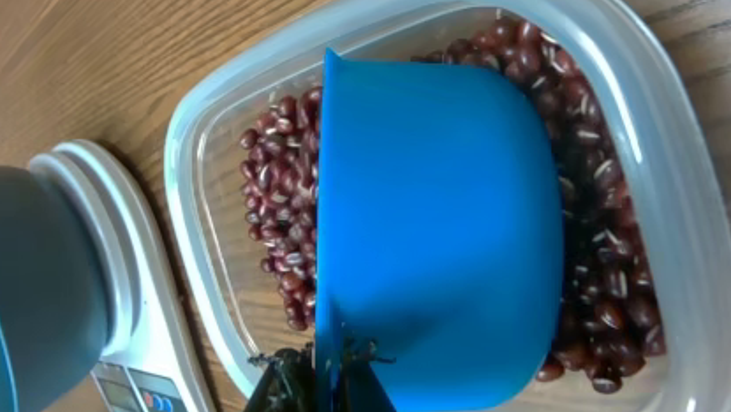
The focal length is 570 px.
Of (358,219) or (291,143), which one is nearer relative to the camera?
(358,219)

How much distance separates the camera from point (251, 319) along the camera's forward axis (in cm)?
20.4

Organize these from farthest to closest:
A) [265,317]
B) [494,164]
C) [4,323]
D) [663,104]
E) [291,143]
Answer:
[4,323] > [265,317] > [291,143] > [494,164] > [663,104]

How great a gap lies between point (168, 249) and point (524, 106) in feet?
0.933

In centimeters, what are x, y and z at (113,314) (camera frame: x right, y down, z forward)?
(-15.3, 6.6, 34.3)

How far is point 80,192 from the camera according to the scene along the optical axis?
332 millimetres

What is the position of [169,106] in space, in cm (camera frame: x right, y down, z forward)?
(-11.0, -5.6, 31.4)

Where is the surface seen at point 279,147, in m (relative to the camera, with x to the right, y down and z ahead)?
(-0.029, -0.020, 0.191)

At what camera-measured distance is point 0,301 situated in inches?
10.85

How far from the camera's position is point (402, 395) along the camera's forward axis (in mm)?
112

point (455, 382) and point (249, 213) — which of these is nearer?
point (455, 382)

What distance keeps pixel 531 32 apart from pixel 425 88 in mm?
30

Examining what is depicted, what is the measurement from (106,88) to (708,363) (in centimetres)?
35.8

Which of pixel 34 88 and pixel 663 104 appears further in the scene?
pixel 34 88

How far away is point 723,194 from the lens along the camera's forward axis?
0.155 meters

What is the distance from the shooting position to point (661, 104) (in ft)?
0.312

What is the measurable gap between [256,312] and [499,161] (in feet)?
0.397

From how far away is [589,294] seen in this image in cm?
13.6

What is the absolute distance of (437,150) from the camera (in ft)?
0.373

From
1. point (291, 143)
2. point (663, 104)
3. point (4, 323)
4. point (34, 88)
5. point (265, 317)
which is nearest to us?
point (663, 104)

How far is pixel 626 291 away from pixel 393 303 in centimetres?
5.7

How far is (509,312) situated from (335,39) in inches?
2.89

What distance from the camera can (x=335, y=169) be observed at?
0.349 feet
